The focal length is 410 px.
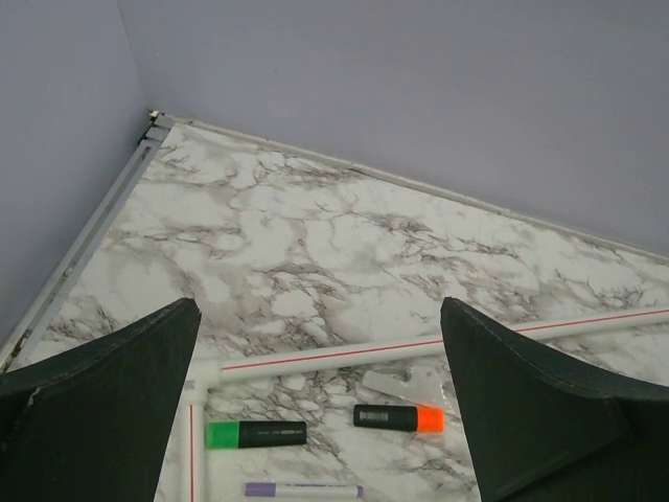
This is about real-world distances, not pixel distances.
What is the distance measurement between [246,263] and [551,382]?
0.50m

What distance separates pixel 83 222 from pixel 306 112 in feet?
1.17

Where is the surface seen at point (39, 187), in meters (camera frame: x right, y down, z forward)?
(-0.351, -0.080, 0.475)

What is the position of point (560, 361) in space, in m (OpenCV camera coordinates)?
(0.048, 0.023, 0.087)

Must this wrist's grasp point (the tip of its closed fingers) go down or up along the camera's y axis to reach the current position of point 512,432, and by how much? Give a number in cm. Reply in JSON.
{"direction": "down", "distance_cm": 2.0}

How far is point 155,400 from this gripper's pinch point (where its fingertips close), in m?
0.06

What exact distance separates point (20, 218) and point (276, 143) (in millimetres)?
360

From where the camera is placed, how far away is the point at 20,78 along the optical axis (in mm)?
411

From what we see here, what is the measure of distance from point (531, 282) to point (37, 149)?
669 mm

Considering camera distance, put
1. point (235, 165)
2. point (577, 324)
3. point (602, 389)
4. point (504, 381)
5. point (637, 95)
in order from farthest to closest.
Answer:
1. point (235, 165)
2. point (577, 324)
3. point (637, 95)
4. point (504, 381)
5. point (602, 389)

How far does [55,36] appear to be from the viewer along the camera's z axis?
0.44 metres

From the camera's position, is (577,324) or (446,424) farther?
(577,324)

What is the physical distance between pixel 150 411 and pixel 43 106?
48.4cm

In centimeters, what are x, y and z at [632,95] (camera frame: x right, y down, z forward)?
(35.1, -19.1, 48.2)

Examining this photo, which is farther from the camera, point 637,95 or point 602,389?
point 637,95

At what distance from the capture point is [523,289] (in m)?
0.60

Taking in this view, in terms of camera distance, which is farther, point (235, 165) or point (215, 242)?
point (235, 165)

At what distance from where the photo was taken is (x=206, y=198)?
58.9cm

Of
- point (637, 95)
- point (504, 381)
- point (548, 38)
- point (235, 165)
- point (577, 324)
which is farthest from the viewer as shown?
point (235, 165)

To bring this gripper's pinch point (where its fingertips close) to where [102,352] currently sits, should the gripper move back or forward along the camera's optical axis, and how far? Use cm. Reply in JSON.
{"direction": "back", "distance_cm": 5.6}

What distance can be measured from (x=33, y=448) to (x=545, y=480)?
93mm

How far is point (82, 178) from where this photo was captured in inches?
21.59

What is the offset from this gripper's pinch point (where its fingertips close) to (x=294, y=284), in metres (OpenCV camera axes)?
(-0.051, 0.020, 0.395)

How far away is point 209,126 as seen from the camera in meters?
0.66

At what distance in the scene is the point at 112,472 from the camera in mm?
93

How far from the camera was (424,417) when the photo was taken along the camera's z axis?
1.545 feet

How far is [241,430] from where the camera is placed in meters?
0.43
